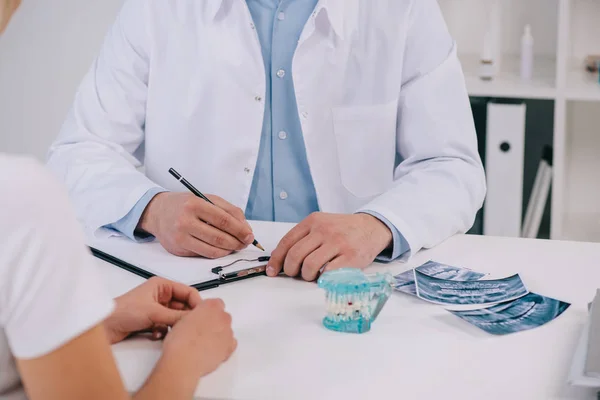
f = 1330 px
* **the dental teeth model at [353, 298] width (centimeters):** 8
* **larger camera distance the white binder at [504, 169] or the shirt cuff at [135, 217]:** white binder
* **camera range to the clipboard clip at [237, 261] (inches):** 66
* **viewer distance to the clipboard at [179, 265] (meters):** 1.68
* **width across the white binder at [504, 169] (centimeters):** 8
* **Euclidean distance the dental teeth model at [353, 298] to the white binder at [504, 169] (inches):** 51
